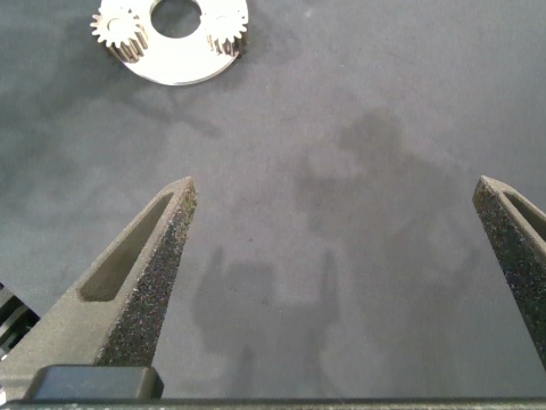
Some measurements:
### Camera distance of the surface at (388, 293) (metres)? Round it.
0.34 meters

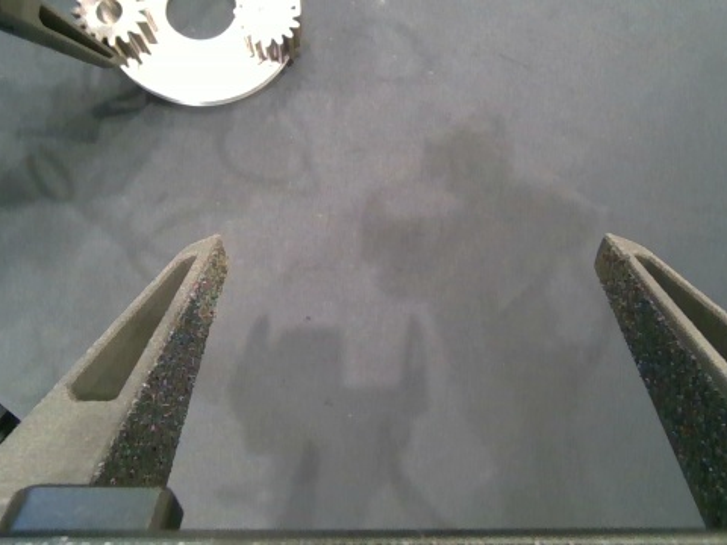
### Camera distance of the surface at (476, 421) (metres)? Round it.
0.34 meters

